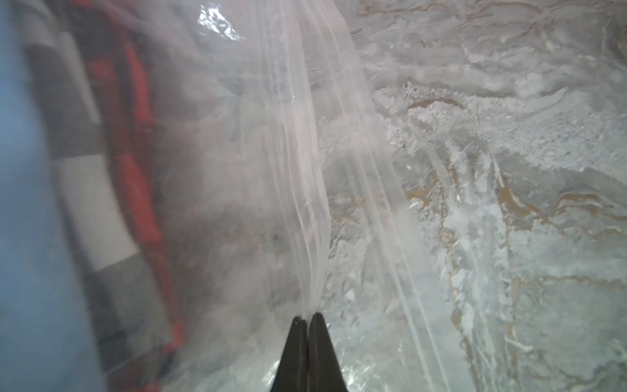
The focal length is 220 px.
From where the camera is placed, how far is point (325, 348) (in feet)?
0.243

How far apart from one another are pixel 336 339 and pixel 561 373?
128 millimetres

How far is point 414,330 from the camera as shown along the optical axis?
4.94 inches

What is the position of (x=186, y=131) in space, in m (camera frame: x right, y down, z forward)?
(-0.070, -0.036, 0.126)

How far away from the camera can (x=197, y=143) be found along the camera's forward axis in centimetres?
12.6

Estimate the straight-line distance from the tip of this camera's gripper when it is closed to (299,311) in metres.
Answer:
0.029

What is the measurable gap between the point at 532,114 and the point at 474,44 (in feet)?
0.200

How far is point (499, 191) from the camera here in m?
0.140

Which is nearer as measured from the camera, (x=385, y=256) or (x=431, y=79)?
(x=385, y=256)

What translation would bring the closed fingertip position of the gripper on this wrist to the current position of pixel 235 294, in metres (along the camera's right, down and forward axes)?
(-0.041, 0.000, 0.027)

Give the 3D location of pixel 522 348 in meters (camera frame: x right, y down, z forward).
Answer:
(0.122, 0.080, 0.125)

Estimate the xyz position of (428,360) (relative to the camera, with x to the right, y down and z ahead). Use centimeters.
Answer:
(6.7, 8.5, 12.3)

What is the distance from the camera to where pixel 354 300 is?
0.418ft

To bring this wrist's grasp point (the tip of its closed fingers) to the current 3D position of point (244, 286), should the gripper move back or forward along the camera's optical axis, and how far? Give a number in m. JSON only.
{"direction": "forward", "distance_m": 0.028}

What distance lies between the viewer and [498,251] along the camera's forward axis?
0.133m

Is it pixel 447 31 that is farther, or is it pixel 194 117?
pixel 447 31

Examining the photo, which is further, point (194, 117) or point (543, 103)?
point (543, 103)

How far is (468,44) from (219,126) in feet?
0.596

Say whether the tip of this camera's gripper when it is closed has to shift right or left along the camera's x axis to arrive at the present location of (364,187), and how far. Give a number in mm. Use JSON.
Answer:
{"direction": "right", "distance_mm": 35}

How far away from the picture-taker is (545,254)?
0.134 meters

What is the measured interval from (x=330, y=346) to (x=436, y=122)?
14.2 cm

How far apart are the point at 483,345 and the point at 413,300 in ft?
0.147

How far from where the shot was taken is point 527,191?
14.0cm

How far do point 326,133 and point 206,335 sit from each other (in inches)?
5.05

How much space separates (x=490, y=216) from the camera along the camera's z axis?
5.39 inches
